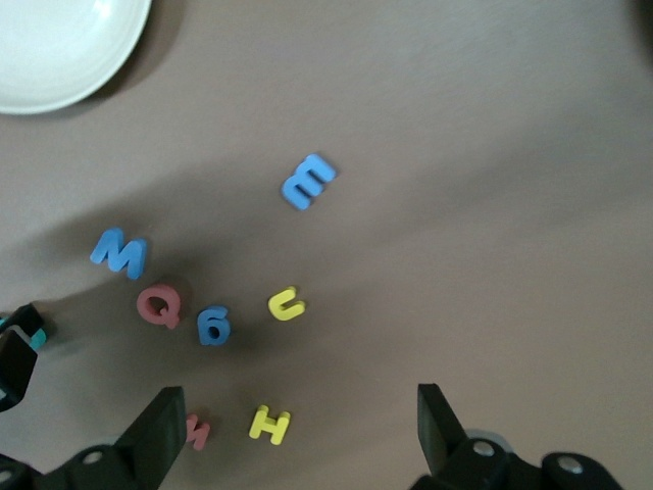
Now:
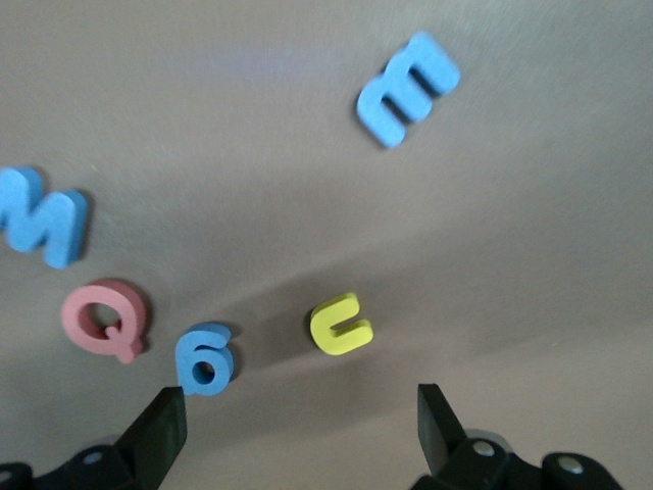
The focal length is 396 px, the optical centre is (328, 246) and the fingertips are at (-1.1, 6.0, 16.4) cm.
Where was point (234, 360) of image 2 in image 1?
[230, 324]
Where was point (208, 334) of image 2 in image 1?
[214, 311]
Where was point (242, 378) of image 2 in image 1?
[235, 334]
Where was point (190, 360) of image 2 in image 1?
[206, 326]
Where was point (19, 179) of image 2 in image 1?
[114, 235]
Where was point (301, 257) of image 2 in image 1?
[262, 267]
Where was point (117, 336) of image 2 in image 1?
[166, 314]
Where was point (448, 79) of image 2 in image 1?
[329, 175]
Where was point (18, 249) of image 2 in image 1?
[113, 270]
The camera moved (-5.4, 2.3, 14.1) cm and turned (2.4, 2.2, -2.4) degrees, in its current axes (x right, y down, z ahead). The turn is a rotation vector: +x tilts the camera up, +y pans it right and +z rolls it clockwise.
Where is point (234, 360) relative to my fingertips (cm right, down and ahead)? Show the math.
In image 1: (230, 324)
Lens distortion: small
Corrected for the turn = (230, 324) rotated by (-2.4, -2.2, 2.4) degrees = (209, 338)
Shift in x = 209 - 234 = -25 px
Pixels from centre = 209 - 328 = -119 px
Depth = (focal length * move right - pixels from centre * move ahead) / shift = (396 * (-5.4) - (-119) * 14.1) / (-25) = (-2138.4 - (-1677.9)) / (-25) = -460.5 / (-25) = 18.4 cm
Right of the camera = (x - centre x) * depth / focal length = (234 - 328) * 18.4 / 396 = -4.4 cm
Down from the camera = (y - centre y) * depth / focal length = (360 - 246) * 18.4 / 396 = 5.3 cm
Offset = (right, down, depth) - fingertips = (-4.4, 5.3, 18.4) - (-1.1, 6.0, 16.4) = (-3.3, -0.7, 2.0) cm
Between the fingers? no
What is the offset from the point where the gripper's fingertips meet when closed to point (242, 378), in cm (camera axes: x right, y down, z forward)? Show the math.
In image 1: (235, 334)
Lens distortion: small
Corrected for the turn = (235, 334) rotated by (-2.4, -2.2, 2.4) degrees = (214, 348)
Shift in y = 348 - 378 = -30 px
Pixels from centre = 348 - 246 = 102 px
Depth = (focal length * move down - pixels from centre * move ahead) / shift = (396 * 2.3 - 102 * 14.1) / (-30) = (910.8 - 1438.2) / (-30) = -527.4 / (-30) = 17.6 cm
Right of the camera = (x - centre x) * depth / focal length = (242 - 328) * 17.6 / 396 = -3.8 cm
Down from the camera = (y - centre y) * depth / focal length = (378 - 246) * 17.6 / 396 = 5.9 cm
Offset = (right, down, depth) - fingertips = (-3.8, 5.9, 17.6) - (-1.1, 6.0, 16.4) = (-2.7, -0.1, 1.2) cm
Between the fingers? maybe
